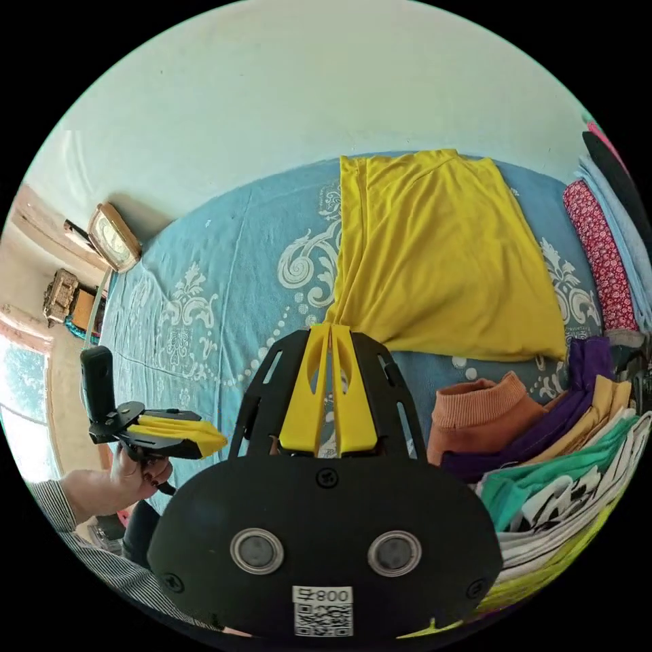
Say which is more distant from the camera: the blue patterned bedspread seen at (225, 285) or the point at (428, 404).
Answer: Probably the blue patterned bedspread seen at (225, 285).
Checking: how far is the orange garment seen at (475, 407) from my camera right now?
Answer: The orange garment seen at (475, 407) sits about 13.8 cm away.
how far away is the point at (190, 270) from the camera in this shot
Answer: 41.7 cm from the camera.
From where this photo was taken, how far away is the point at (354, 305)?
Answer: It's roughly 25.2 cm from the lens.
